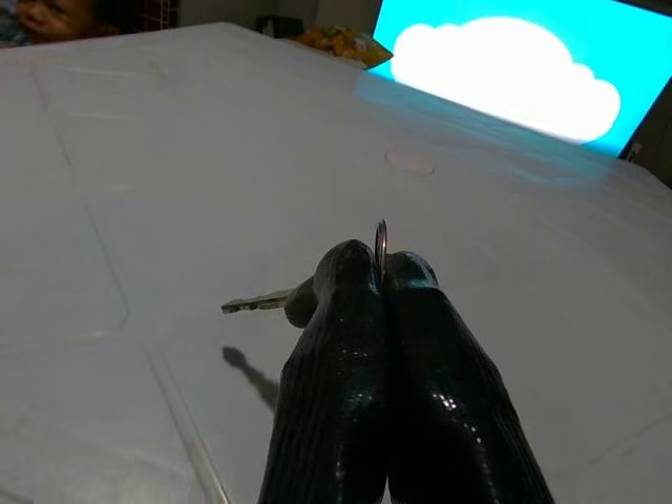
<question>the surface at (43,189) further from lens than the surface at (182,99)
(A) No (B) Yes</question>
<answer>(A)</answer>
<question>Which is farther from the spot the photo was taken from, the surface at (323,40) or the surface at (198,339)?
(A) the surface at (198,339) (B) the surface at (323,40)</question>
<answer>(B)</answer>
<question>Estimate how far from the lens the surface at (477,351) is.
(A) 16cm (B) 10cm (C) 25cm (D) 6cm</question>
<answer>(D)</answer>
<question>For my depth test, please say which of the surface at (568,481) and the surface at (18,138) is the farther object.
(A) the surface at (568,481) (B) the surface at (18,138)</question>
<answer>(B)</answer>
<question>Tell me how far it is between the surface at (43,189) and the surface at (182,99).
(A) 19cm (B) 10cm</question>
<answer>(A)</answer>
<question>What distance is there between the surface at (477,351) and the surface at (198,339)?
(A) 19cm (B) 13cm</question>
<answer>(B)</answer>
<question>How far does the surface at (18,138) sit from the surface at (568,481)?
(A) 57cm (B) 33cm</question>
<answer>(B)</answer>
